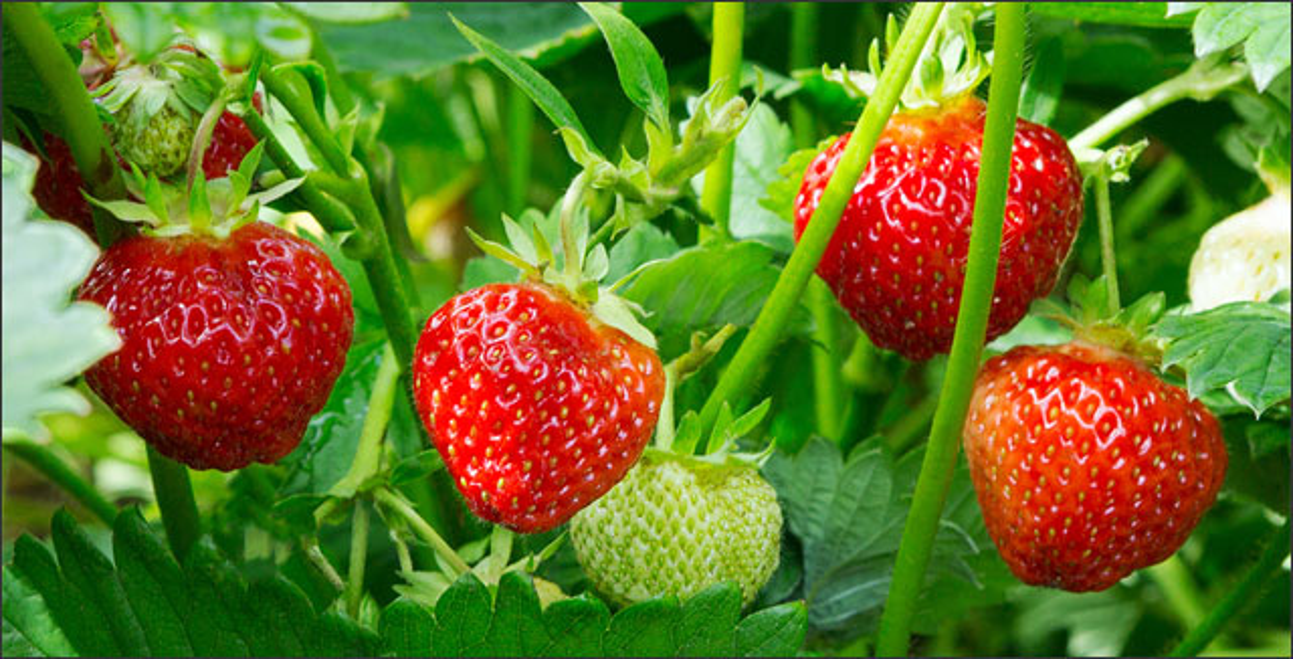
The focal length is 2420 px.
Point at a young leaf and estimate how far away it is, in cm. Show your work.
Position in the image: (528, 81)
Opposite edges: (451, 15), (594, 148)
Size in the image = √((594 - 451)² + (148 - 15)²) = 195 px
Physical size ≈ 2.4 cm
Distance = focal length × physical size / size in the image = 2420 × 2.4 / 195 = 29.8 cm
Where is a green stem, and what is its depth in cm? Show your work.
Position in the image: (1156, 100)
Opposite edges: (1069, 144), (1243, 67)
Size in the image = √((1243 - 1069)² + (144 - 67)²) = 190 px
Physical size ≈ 2.7 cm
Distance = focal length × physical size / size in the image = 2420 × 2.7 / 190 = 34.4 cm
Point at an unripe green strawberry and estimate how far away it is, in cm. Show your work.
Position in the image: (679, 530)
Opposite edges: (572, 542), (780, 518)
Size in the image = √((780 - 572)² + (542 - 518)²) = 209 px
Physical size ≈ 2.7 cm
Distance = focal length × physical size / size in the image = 2420 × 2.7 / 209 = 31.3 cm
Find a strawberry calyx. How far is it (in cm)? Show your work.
Position in the image: (194, 201)
Opposite edges: (91, 203), (302, 180)
Size in the image = √((302 - 91)² + (203 - 180)²) = 212 px
Physical size ≈ 2.5 cm
Distance = focal length × physical size / size in the image = 2420 × 2.5 / 212 = 28.5 cm
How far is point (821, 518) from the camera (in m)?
0.360
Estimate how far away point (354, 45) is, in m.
0.451
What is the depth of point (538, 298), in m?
0.292
